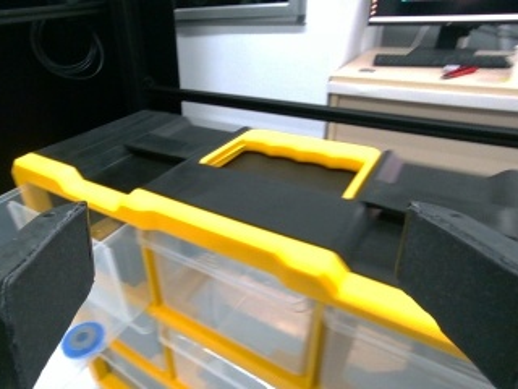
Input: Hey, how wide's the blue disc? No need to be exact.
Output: approx. 1 in
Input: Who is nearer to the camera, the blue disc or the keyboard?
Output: the blue disc
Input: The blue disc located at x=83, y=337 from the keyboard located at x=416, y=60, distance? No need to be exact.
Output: approx. 58 in
